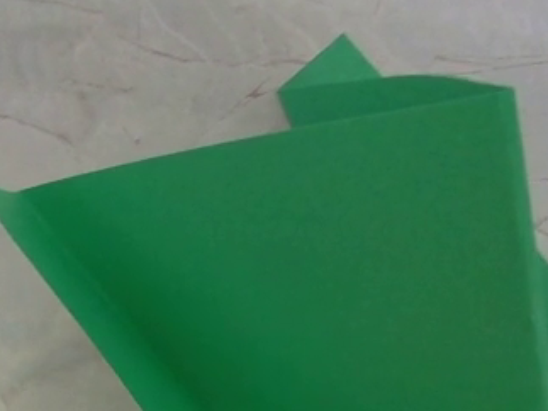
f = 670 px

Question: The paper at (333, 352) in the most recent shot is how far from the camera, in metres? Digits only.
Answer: 0.129

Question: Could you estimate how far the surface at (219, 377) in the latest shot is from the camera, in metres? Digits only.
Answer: 0.128

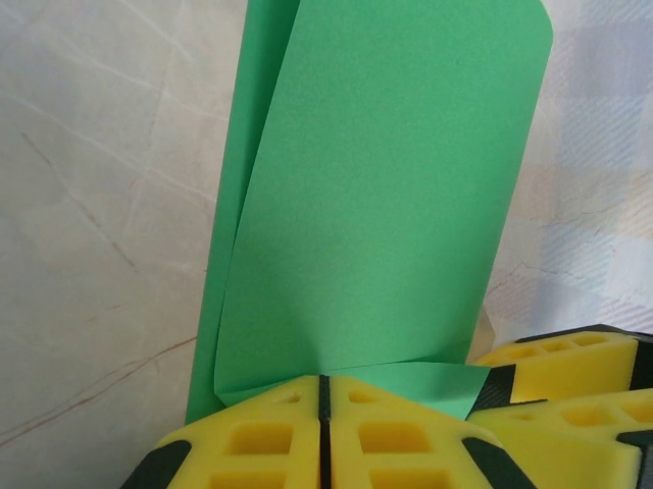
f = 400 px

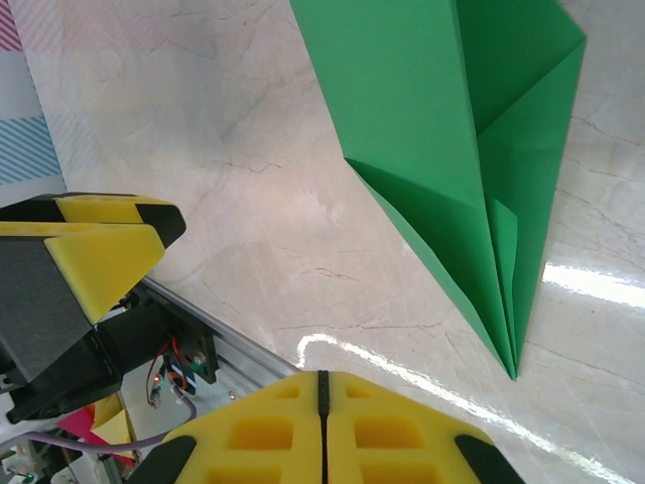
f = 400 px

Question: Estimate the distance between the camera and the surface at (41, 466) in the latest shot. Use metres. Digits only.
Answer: 1.089

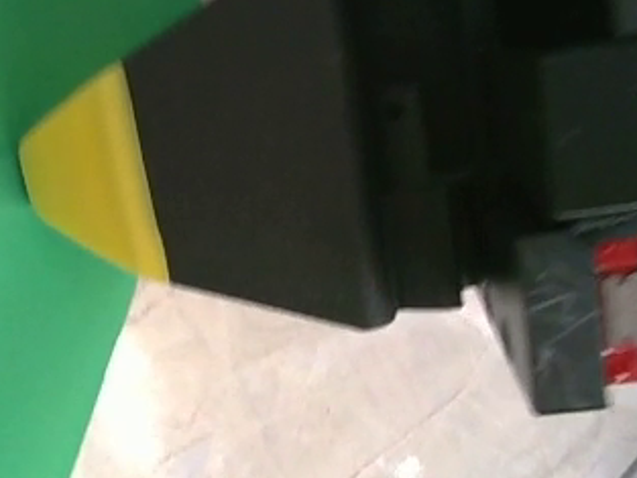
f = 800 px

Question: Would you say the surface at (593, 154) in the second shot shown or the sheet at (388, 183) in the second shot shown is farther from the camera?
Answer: surface at (593, 154) in the second shot shown

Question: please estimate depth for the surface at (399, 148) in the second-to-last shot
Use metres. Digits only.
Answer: 0.167

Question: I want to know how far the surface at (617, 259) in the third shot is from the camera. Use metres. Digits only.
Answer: 0.137

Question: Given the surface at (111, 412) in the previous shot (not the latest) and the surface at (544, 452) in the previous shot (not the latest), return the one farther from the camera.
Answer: surface at (111, 412) in the previous shot (not the latest)

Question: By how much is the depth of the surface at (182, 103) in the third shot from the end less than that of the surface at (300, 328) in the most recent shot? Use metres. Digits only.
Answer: 0.145

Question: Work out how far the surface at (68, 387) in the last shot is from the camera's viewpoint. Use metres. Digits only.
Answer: 0.158

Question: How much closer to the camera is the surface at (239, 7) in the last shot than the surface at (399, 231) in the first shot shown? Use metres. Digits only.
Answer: 0.022

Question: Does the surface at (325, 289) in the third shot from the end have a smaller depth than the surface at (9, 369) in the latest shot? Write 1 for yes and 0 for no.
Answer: 1

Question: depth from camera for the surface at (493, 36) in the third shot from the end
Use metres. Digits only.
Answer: 0.107

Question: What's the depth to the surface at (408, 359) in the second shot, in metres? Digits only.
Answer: 0.114

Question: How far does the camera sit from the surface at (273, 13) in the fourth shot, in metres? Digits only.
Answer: 0.112

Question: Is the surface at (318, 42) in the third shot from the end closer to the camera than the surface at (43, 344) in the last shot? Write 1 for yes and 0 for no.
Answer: 1

